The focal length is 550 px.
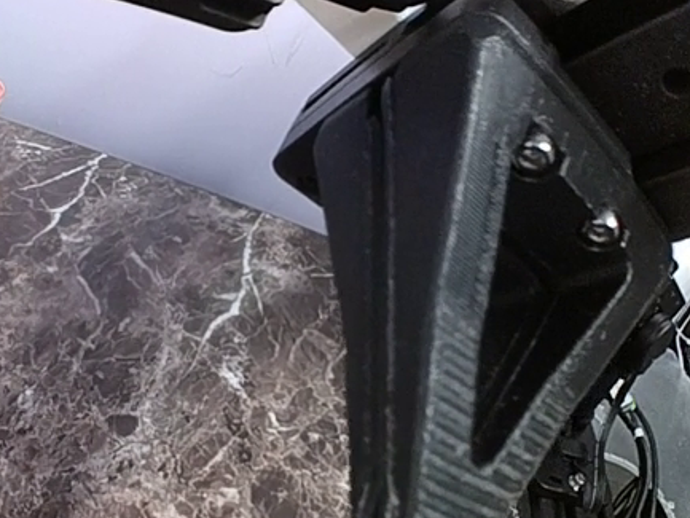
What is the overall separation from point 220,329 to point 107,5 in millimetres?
398

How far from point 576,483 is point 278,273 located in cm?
27.7

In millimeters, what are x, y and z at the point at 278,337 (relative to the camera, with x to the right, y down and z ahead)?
(-46, 54, 372)

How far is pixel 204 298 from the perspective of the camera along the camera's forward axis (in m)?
0.377

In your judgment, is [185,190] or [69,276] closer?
[69,276]

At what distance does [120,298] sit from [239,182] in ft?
0.883

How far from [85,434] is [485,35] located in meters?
0.262

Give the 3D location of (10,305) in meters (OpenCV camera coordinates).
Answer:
(-0.210, 0.027, 0.299)

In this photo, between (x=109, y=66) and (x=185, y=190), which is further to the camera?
(x=109, y=66)

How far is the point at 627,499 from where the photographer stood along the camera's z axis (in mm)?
345

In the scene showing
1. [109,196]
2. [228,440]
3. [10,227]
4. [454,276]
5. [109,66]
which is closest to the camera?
[454,276]

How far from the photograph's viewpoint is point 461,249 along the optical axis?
7.4 cm

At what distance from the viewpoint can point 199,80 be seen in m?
0.541

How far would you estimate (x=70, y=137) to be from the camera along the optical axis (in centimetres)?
58.3

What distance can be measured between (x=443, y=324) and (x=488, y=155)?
0.025 m

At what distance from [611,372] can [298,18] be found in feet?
1.376

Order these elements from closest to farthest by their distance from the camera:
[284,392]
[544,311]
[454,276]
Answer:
[454,276] < [544,311] < [284,392]

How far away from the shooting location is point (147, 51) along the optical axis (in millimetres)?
532

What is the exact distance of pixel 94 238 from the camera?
0.388 metres

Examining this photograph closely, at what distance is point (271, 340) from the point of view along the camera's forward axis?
1.206ft

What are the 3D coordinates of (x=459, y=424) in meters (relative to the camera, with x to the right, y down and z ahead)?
(0.016, 0.023, 0.072)

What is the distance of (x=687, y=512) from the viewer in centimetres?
35.1

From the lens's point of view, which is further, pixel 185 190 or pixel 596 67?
pixel 185 190
